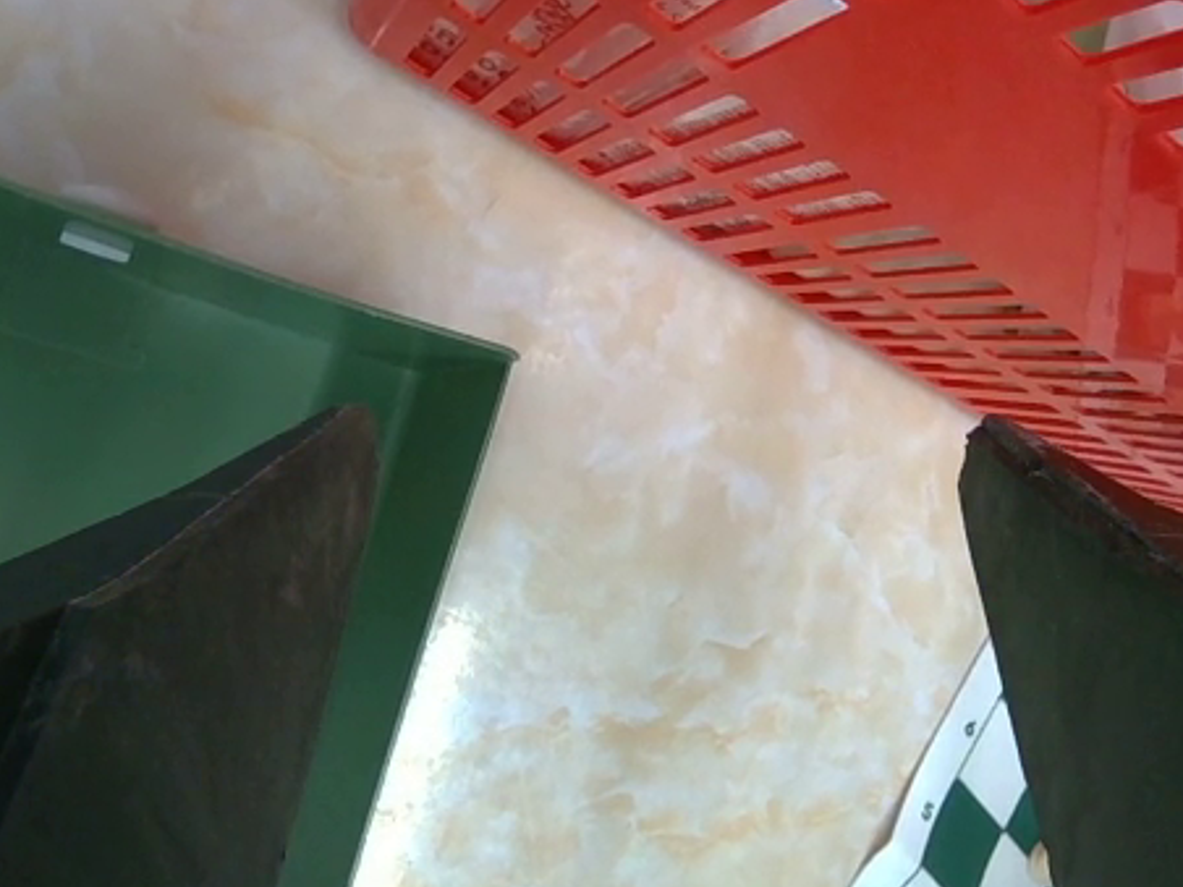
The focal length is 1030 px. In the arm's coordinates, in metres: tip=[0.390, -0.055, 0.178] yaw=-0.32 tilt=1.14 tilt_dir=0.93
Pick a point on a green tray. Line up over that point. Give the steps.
Green tray: at (17, 380)
Going straight down, the gripper lands at: (337, 464)
Error right in the picture ≈ -0.078 m
Error up in the picture ≈ 0.018 m
Picture right, in the arm's axes = (cos(yaw), sin(yaw)) = (cos(-0.32), sin(-0.32)) = (0.949, -0.315)
Picture up, in the arm's axes = (-sin(yaw), cos(yaw)) = (0.315, 0.949)
Move = error right × picture right + error up × picture up = -0.078 × (0.949, -0.315) + 0.018 × (0.315, 0.949) = (-0.068, 0.042) m
New position = tip + move = (0.390, -0.055) + (-0.068, 0.042) = (0.322, -0.013) m
Distance to move = √((-0.068)² + 0.042²) = 0.080 m
Lined up before moving (within 0.02 m)? 0.080 ≥ 0.02, so no
